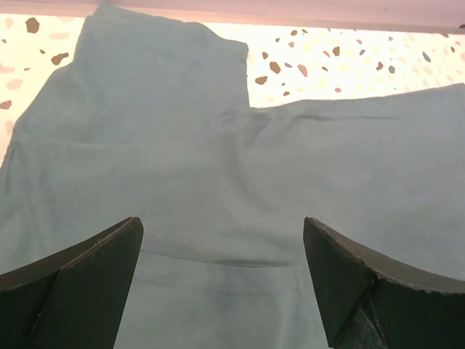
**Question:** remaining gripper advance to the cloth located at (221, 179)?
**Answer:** The cloth located at (221, 179): 11.4 centimetres.

